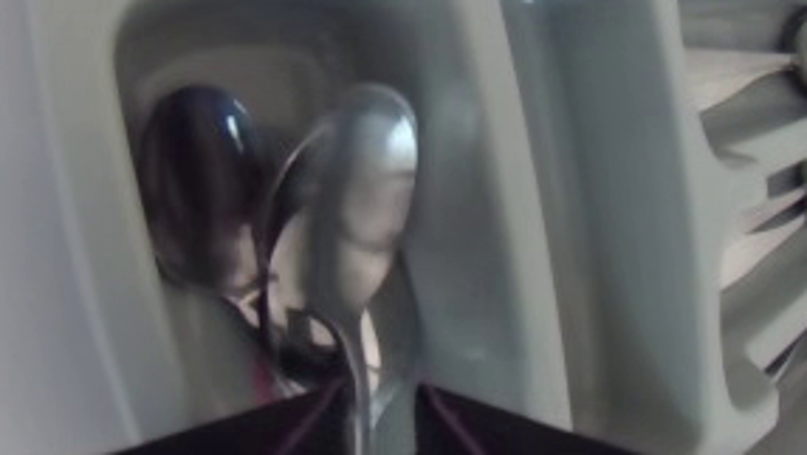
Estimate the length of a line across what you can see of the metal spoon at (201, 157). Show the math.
Real span ~ 3.3 cm
Opposite edges: (194, 285), (206, 85)
Apparent span = sqrt((206 - 194)**2 + (285 - 85)**2) = 200 px
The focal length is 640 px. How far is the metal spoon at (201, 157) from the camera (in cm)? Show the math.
Distance = focal length * real span / apparent span = 640 * 3.3 / 200 = 10.6 cm
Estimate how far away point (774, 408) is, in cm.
15.4
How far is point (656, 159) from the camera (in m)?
0.134
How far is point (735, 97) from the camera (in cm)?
20.8
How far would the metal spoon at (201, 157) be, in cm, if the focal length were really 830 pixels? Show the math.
Distance = focal length * real span / apparent span = 830 * 3.3 / 200 = 13.7 cm
